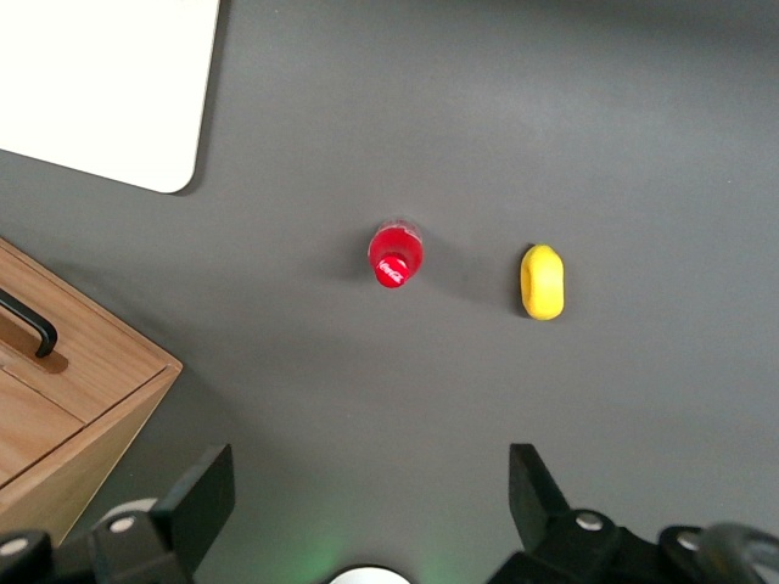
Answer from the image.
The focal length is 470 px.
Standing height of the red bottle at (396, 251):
187 mm
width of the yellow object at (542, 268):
46 mm
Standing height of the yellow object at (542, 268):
49 mm
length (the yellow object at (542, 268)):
80 mm
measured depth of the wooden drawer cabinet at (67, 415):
417 mm
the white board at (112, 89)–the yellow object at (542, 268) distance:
507 mm
